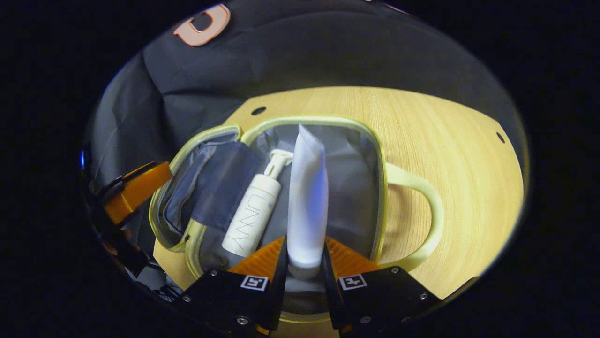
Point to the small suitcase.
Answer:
[380, 188]

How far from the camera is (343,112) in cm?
32.1

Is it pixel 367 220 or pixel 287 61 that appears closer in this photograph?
pixel 367 220

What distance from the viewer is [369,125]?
278 mm

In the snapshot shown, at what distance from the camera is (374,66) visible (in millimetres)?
270

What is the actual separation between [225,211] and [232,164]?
0.081 meters

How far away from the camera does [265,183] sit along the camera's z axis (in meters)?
0.204

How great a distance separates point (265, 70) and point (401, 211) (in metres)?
0.523

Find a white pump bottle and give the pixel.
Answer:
[256, 207]

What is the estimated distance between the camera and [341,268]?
0.081 m

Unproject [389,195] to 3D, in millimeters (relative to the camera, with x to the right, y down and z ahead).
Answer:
(125, 37, 189)

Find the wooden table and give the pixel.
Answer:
(446,141)

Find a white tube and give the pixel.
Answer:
(307,197)

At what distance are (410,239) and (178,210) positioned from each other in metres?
0.417

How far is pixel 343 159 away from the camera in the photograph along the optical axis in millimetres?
225

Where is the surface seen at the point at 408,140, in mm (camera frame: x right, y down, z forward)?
(205, -71, 232)

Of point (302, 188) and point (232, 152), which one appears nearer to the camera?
point (302, 188)

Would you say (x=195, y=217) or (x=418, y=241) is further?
(x=195, y=217)

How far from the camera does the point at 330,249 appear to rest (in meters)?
0.112

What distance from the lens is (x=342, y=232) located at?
0.168 m

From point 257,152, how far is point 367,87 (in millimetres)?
389
